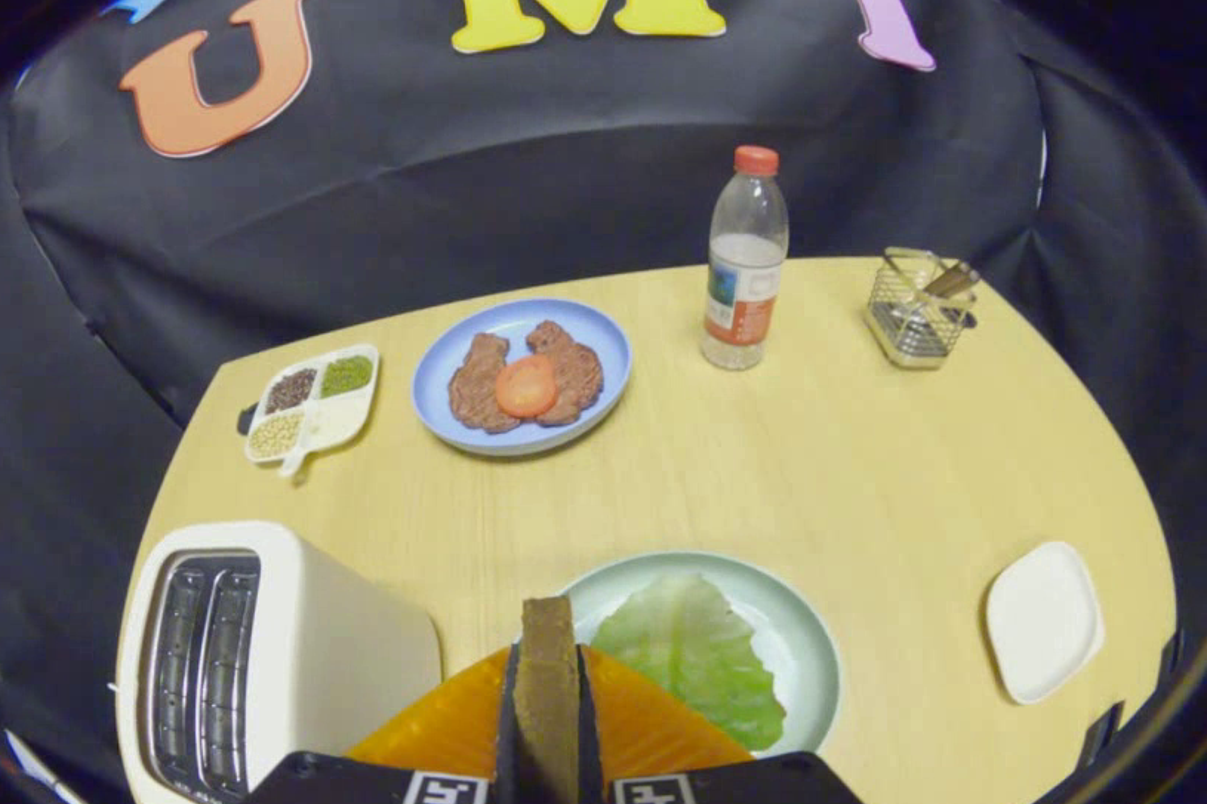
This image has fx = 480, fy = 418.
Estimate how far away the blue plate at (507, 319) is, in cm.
46.0
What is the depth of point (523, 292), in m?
0.557
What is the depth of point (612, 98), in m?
0.448
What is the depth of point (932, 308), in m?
0.320
